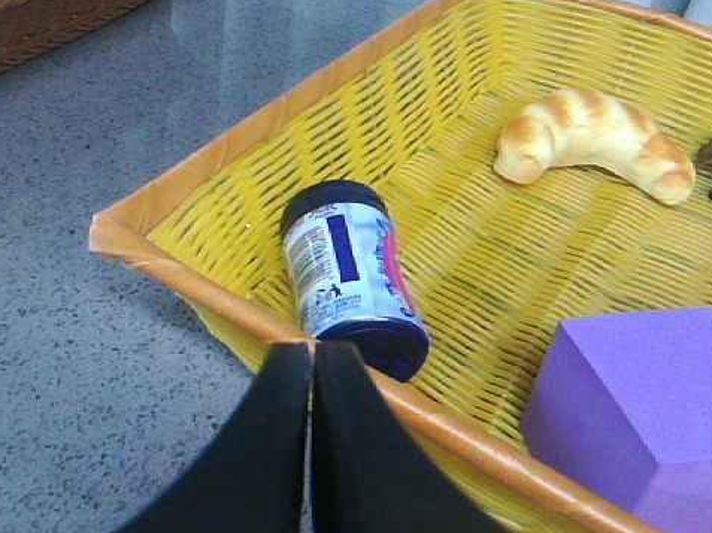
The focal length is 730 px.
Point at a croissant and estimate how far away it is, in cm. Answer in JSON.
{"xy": [576, 126], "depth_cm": 41.7}
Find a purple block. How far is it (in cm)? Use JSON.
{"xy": [656, 406], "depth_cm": 22.8}
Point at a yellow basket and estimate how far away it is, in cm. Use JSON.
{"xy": [503, 260], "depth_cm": 36.9}
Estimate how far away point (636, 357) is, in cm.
24.5
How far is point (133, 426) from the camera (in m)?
0.281
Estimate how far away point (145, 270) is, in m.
0.239
